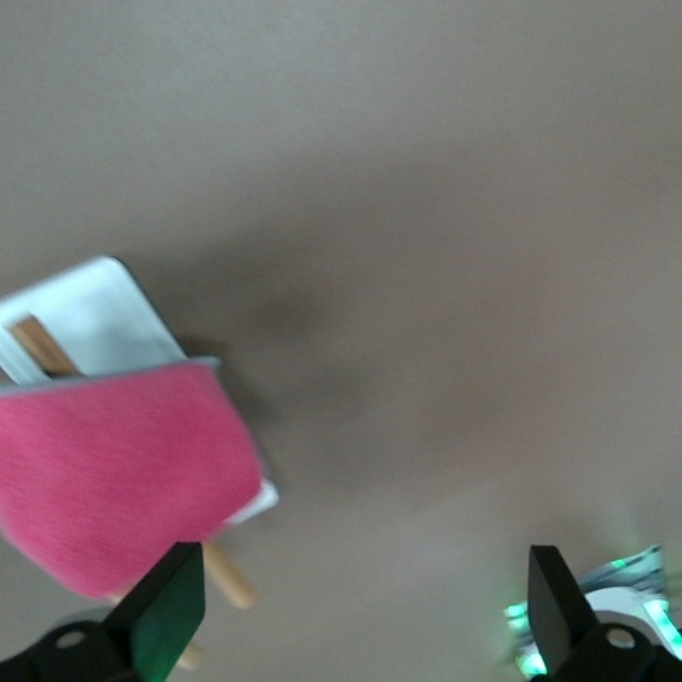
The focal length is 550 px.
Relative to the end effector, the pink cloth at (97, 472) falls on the left.
